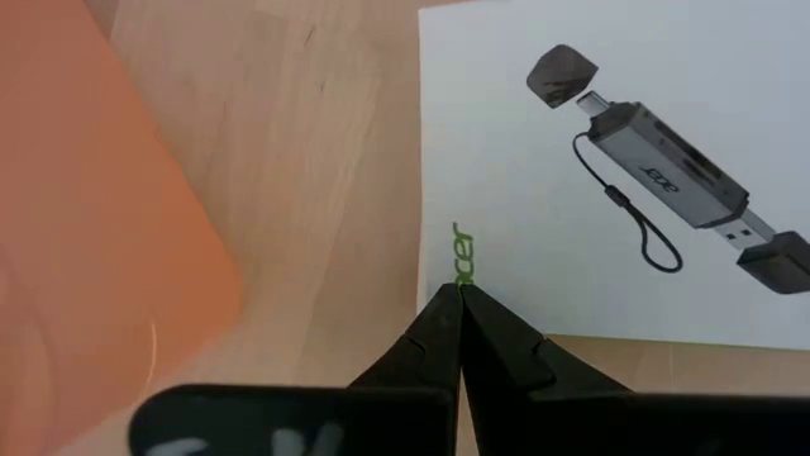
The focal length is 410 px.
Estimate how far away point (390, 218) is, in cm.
11.7
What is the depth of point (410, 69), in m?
0.115
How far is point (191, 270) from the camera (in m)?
0.123
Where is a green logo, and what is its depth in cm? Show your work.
Location: (462, 253)
Edges: (462, 232), (465, 283)
Apparent size = sqrt((465 - 462)^2 + (283 - 232)^2) = 51 px
Physical size: about 1.3 cm
Depth = focal length * physical size / apparent size = 410 * 1.3 / 51 = 10.5 cm
